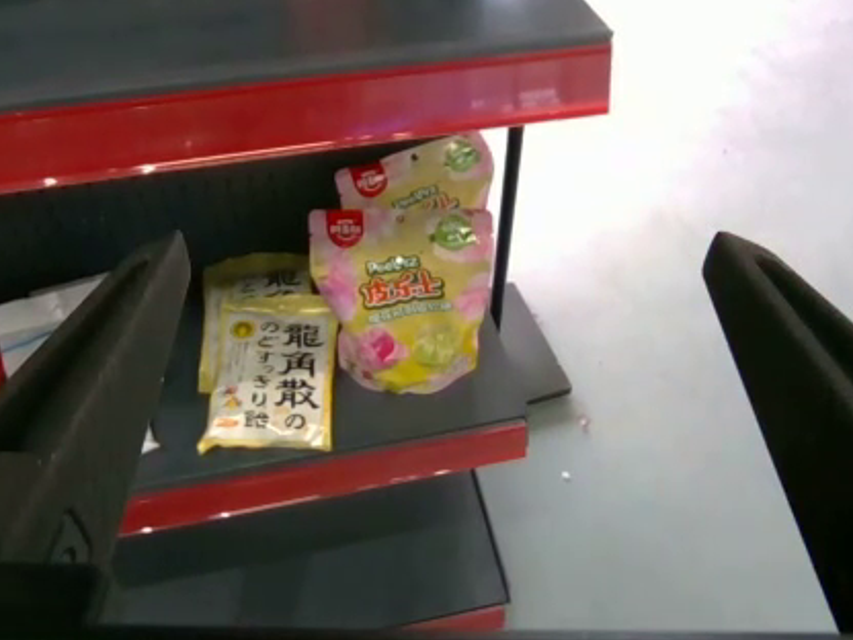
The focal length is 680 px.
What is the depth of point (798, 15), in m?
2.432
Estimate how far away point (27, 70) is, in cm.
37.2
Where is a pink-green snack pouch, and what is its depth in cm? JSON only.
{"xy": [404, 280], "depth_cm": 65.4}
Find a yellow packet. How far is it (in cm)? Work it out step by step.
Location: (271, 351)
Endpoints: (220, 372), (332, 378)
Apparent span = sqrt((332 - 220)^2 + (378 - 372)^2) = 112 px
Actual span: about 12.0 cm
Depth = focal length * actual span / apparent span = 680 * 12.0 / 112 = 72.9 cm
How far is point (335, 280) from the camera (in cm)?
65.6
